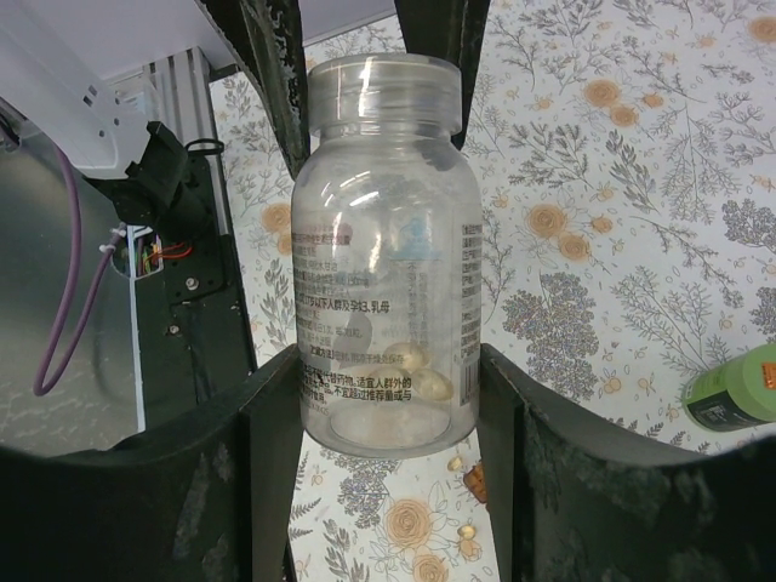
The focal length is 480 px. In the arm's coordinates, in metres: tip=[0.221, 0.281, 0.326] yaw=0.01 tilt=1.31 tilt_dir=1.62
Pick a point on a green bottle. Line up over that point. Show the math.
Green bottle: at (734, 397)
Going straight down, the gripper lands at: (387, 357)
Offset right in the picture ≈ 0.210 m
Offset up in the picture ≈ 0.028 m (measured in the arm's xy plane; from this camera angle, the point appears below the landing spot)
Picture right, in the arm's axes = (cos(yaw), sin(yaw)) = (cos(0.01), sin(0.01)) = (1.000, 0.010)
Picture up, in the arm's axes = (-sin(yaw), cos(yaw)) = (-0.010, 1.000)
Move = offset right * picture right + offset up * picture up = 0.210 * (1.000, 0.010) + 0.028 * (-0.010, 1.000) = (0.210, 0.030) m
Goal = tip + move = (0.221, 0.281) + (0.210, 0.030) = (0.431, 0.311) m
Distance to move = sqrt(0.210^2 + 0.030^2) = 0.212 m
Already lined up (within 0.02 m)? 0.212 >= 0.02, so no
